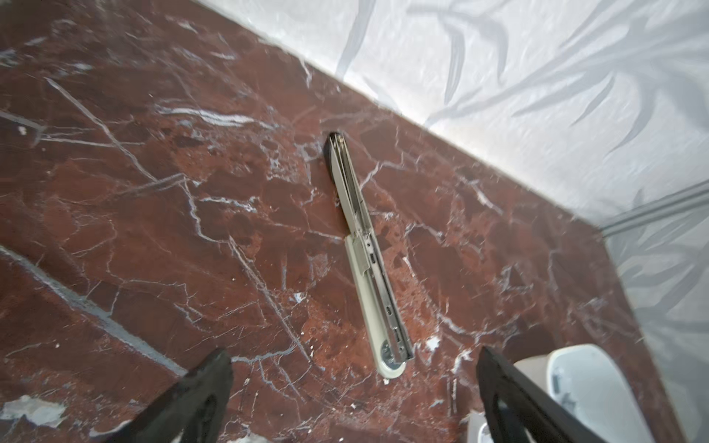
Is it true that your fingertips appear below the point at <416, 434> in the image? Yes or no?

no

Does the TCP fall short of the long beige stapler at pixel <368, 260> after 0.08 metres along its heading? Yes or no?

yes

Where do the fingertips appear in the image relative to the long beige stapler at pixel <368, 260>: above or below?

below

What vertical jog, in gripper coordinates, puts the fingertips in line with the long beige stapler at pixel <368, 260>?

down by 0.076 metres

